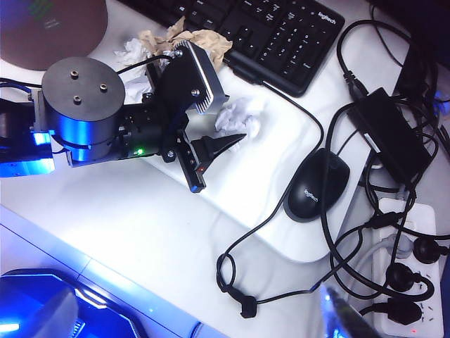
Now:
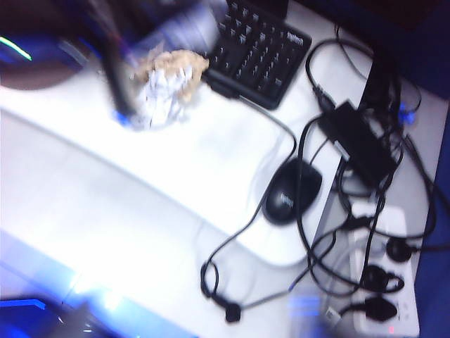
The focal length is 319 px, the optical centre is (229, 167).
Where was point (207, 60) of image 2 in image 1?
[230, 43]
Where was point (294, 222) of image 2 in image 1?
[318, 218]
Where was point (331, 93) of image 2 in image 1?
[362, 80]
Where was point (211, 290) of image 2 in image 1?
[227, 283]
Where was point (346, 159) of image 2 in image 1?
[376, 152]
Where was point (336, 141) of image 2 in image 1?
[366, 133]
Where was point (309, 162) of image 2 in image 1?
[336, 154]
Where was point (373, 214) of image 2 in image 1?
[402, 211]
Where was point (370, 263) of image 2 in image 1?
[396, 262]
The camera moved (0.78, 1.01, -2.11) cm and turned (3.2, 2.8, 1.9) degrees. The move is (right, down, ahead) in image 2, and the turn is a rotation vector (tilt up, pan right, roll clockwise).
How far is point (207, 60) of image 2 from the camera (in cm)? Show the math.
Same point in image 1: (230, 43)
Lens distortion: small
Without the rotation = (230, 43) rotated by (-3.2, -2.8, -1.9) degrees = (211, 63)
Disparity in x = 211 - 207 = 4 px, too small to triangulate
Depth ≈ 49.6 cm
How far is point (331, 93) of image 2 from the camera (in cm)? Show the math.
Same point in image 1: (362, 80)
Lens distortion: small
Without the rotation = (362, 80) rotated by (-3.2, -2.8, -1.9) degrees = (340, 96)
Disparity in x = 340 - 331 = 9 px, too small to triangulate
Depth ≈ 54.8 cm
